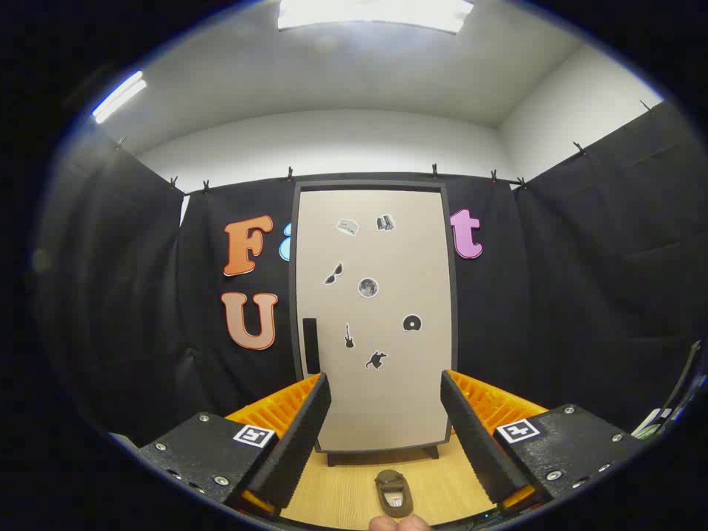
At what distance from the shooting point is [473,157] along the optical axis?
5.016 feet

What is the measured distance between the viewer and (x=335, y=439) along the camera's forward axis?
45.7 cm

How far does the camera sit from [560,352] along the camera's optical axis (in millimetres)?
708

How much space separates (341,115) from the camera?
1595 millimetres

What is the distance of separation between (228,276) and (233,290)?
0.09 metres

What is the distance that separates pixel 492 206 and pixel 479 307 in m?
0.60

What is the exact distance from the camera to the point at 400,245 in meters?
0.53

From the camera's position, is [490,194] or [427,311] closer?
[427,311]

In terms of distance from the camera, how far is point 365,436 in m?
0.46

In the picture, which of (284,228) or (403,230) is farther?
(284,228)

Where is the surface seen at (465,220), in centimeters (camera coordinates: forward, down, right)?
(103.2, -24.7, 51.7)

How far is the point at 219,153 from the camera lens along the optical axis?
150.6 centimetres

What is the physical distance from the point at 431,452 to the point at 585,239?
3.648 ft

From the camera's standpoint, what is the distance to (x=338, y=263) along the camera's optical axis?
52.5cm

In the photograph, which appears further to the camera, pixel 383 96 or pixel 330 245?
pixel 383 96

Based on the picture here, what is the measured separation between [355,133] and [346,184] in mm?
1347

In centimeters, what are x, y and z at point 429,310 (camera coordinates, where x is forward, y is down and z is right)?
(50.6, 11.3, 16.5)

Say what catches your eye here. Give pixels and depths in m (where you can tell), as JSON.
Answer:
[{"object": "tall shoe cabinet", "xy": [375, 317], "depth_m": 0.505}, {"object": "light wooden floor", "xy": [349, 490]}, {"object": "dark handle", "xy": [310, 344], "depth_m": 0.476}, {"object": "brown shoe", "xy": [394, 493]}]
